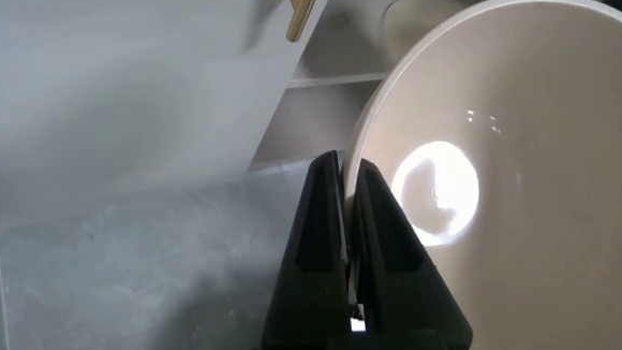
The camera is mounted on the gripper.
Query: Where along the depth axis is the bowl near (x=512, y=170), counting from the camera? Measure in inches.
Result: About 6.9 in
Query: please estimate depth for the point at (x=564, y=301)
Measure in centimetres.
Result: About 15.6 cm
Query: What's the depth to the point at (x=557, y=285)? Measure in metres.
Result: About 0.161 m
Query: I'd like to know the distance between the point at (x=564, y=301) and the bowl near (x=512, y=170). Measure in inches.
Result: About 2.6 in
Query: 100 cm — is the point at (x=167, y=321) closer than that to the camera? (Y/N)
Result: Y
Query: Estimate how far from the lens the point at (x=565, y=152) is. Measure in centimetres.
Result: About 16.6 cm
